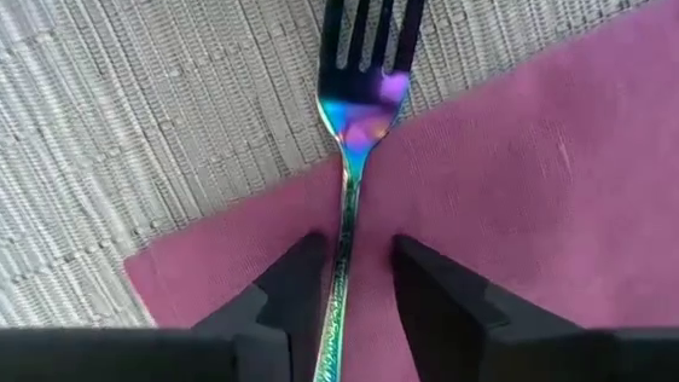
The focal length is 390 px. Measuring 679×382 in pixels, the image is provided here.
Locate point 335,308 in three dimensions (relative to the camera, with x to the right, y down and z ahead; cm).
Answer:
(-0.1, 3.4, 11.4)

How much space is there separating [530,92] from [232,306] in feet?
0.33

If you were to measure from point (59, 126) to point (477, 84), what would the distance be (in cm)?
11.8

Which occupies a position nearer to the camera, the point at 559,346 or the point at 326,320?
the point at 559,346

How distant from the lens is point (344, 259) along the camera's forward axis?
0.369ft

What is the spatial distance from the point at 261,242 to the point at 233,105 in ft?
0.13

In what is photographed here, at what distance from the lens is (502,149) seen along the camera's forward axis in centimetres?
11.6

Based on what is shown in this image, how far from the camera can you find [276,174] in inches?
4.46

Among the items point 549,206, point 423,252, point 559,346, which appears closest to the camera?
point 559,346

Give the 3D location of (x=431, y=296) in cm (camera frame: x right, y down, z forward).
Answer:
(1.8, 2.1, 7.9)

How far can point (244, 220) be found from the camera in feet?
0.38

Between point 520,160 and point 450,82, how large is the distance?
3.2cm

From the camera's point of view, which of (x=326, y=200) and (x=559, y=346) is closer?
(x=559, y=346)

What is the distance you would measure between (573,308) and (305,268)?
10.0cm

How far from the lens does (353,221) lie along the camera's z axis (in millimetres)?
111

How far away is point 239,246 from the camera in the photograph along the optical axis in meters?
0.12

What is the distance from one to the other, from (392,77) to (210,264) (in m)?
0.07

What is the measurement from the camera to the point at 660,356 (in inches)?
1.42

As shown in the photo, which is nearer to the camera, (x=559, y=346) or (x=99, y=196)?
(x=559, y=346)

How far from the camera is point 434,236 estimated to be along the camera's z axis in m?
0.12

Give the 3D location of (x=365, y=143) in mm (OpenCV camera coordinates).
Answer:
(7, -13, 103)

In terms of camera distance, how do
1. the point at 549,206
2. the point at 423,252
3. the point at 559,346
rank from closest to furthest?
the point at 559,346
the point at 423,252
the point at 549,206

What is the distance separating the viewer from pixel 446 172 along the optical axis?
0.381ft
